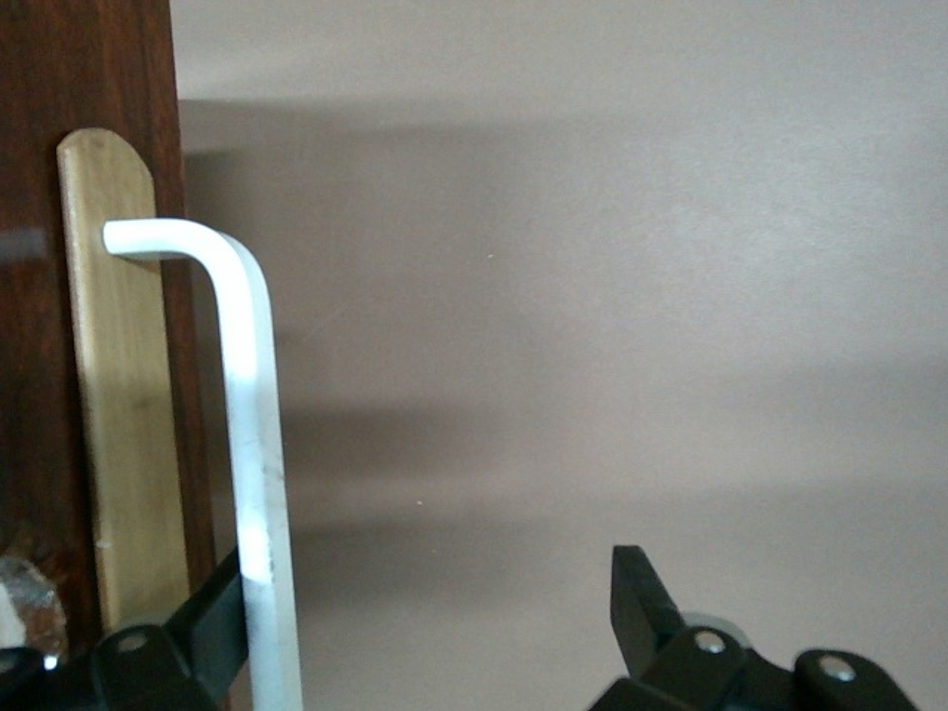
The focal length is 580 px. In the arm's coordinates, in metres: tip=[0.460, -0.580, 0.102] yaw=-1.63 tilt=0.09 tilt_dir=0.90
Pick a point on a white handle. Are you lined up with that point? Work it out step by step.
White handle: at (234, 273)
Going straight down, the gripper lands at: (475, 482)
Error right in the image ≈ -0.037 m
Error up in the image ≈ 0.084 m
Image right, in the arm's axes = (cos(yaw), sin(yaw)) = (cos(-1.63), sin(-1.63)) = (-0.059, -0.998)
Image up, in the arm's axes = (-sin(yaw), cos(yaw)) = (0.998, -0.059)
Move = error right · image right + error up · image up = -0.037 · (-0.059, -0.998) + 0.084 · (0.998, -0.059) = (0.086, 0.032) m
Goal = tip + move = (0.460, -0.580) + (0.086, 0.032) = (0.546, -0.548) m
Distance to move = √(0.086² + 0.032²) = 0.092 m
Lined up (within 0.02 m)? 0.092 ≥ 0.02, so no
